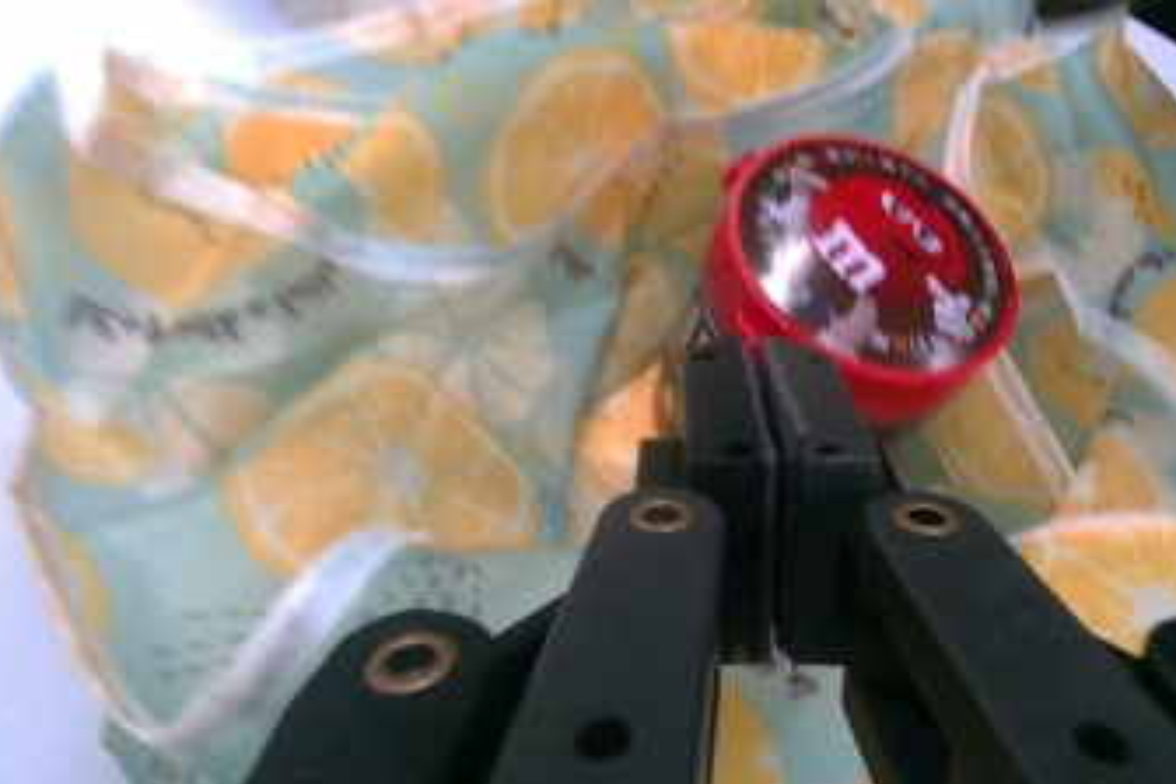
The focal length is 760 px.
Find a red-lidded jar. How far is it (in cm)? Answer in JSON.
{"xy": [862, 271], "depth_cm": 14.6}
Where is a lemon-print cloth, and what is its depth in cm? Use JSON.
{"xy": [341, 253], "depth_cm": 14.7}
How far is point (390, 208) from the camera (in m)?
0.152
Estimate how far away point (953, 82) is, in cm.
21.4
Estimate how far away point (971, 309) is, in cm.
14.9
